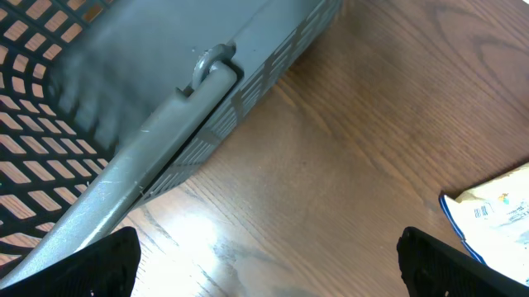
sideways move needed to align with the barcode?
27.5 centimeters to the right.
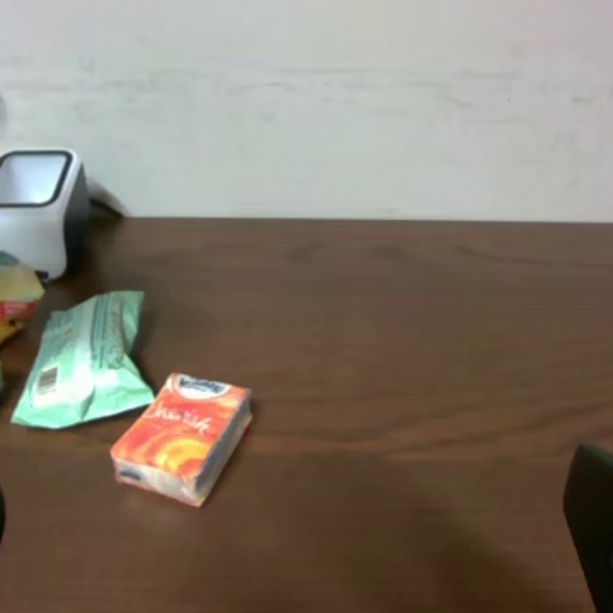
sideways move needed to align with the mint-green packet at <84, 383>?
11.4 centimeters to the left.
